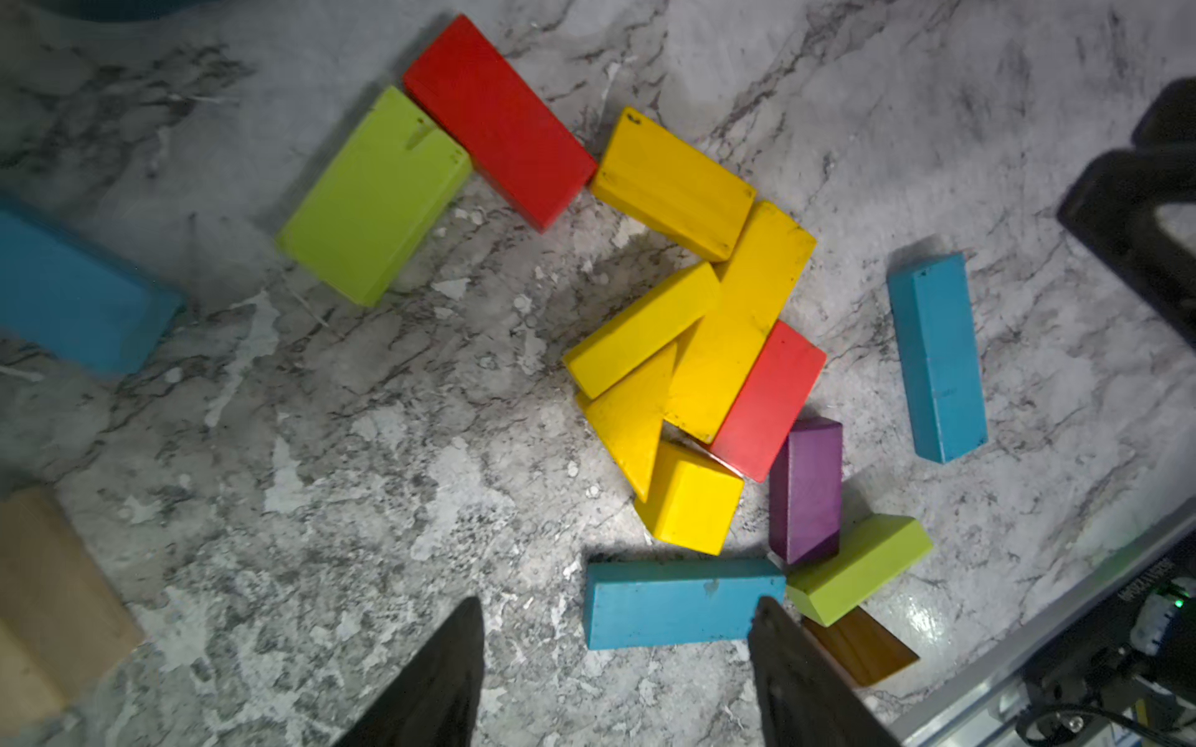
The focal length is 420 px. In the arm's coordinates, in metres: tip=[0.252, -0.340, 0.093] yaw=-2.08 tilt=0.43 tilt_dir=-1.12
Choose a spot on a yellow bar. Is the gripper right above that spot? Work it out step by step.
Yellow bar: at (674, 304)
Spot straight below the gripper: (562, 487)
Error right in the picture ≈ 0.035 m
Error up in the picture ≈ 0.068 m
Picture right, in the arm's axes = (cos(yaw), sin(yaw)) = (cos(-2.08), sin(-2.08)) = (-0.487, -0.873)
Picture up, in the arm's axes = (-sin(yaw), cos(yaw)) = (0.873, -0.487)
Move = error right × picture right + error up × picture up = 0.035 × (-0.487, -0.873) + 0.068 × (0.873, -0.487) = (0.042, -0.064) m
Goal = tip + move = (0.252, -0.340) + (0.042, -0.064) = (0.294, -0.404) m
Length of the move = √(0.042² + (-0.064)²) = 0.077 m
Lined up (within 0.02 m)? 0.077 ≥ 0.02, so no
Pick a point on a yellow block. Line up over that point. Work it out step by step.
Yellow block: at (658, 180)
Spot straight below the gripper: (562, 487)
Error right in the picture ≈ 0.034 m
Error up in the picture ≈ 0.109 m
Picture right, in the arm's axes = (cos(yaw), sin(yaw)) = (cos(-2.08), sin(-2.08)) = (-0.487, -0.873)
Picture up, in the arm's axes = (-sin(yaw), cos(yaw)) = (0.873, -0.487)
Move = error right × picture right + error up × picture up = 0.034 × (-0.487, -0.873) + 0.109 × (0.873, -0.487) = (0.079, -0.083) m
Goal = tip + move = (0.252, -0.340) + (0.079, -0.083) = (0.331, -0.423) m
Length of the move = √(0.079² + (-0.083)²) = 0.115 m
Already lined up (within 0.02 m)? 0.115 ≥ 0.02, so no
